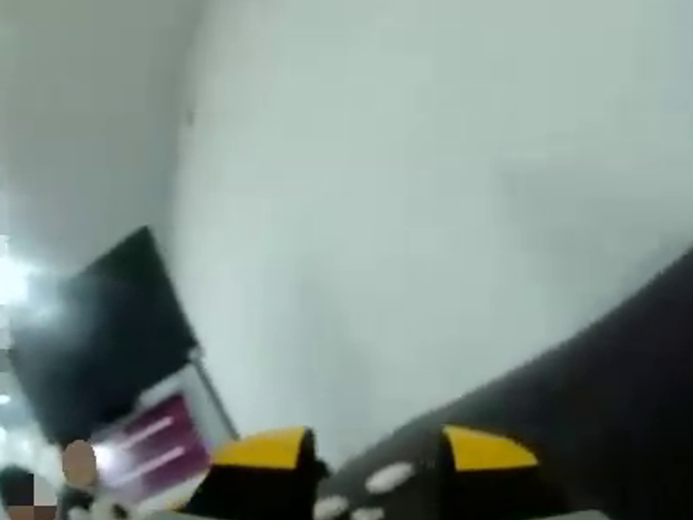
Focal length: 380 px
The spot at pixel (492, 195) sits 58.6 centimeters from the camera.
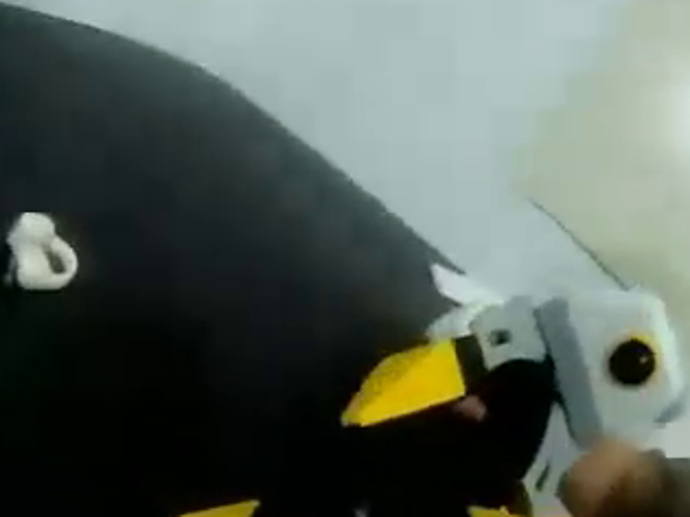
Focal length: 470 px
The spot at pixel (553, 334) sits 20.4 centimeters from the camera.
